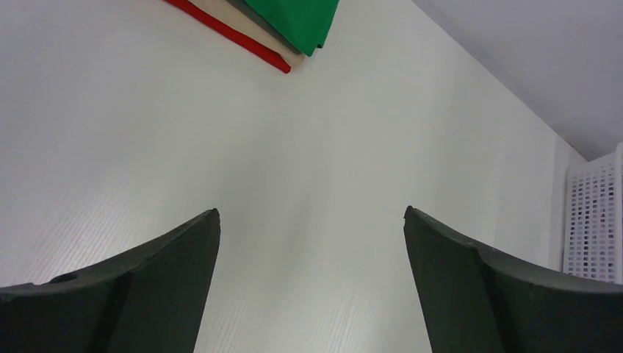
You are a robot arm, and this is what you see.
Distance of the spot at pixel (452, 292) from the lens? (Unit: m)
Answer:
0.098
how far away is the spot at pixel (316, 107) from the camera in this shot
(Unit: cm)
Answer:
42.9
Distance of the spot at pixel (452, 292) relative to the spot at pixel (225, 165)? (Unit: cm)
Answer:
30.5
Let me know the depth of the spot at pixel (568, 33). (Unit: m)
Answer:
0.525
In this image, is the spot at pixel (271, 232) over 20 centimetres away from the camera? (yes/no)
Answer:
yes
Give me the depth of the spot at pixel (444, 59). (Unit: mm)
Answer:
568
